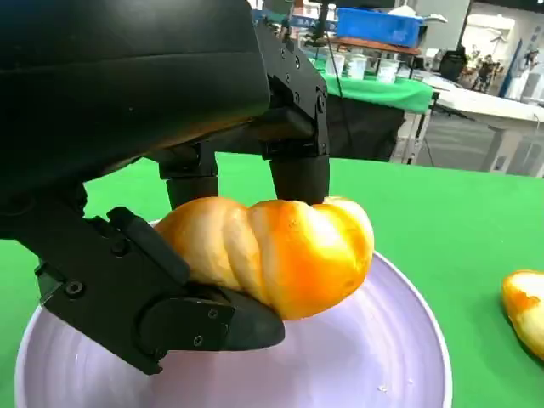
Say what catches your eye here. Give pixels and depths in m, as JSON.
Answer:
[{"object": "bread", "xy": [280, 250], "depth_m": 0.111}]

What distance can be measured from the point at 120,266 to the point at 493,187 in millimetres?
515

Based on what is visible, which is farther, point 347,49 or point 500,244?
point 347,49

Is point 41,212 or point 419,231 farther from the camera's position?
point 419,231

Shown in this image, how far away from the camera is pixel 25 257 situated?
218mm

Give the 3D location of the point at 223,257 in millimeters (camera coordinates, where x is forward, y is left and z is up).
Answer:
(106, 17, -16)

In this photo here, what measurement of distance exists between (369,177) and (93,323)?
40.7 centimetres

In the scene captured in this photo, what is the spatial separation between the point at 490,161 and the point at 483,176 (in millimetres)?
800

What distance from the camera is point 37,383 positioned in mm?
129

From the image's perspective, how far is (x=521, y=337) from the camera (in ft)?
0.63

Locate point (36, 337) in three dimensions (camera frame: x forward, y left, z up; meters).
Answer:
(0.141, 0.102, -0.057)

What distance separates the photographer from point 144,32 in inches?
2.46

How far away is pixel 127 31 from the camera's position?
61 mm

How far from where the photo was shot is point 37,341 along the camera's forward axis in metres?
0.14

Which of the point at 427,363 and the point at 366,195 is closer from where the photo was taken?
the point at 427,363

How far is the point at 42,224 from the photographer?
0.07 m

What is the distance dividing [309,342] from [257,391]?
0.04 metres

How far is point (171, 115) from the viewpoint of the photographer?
6.7 cm
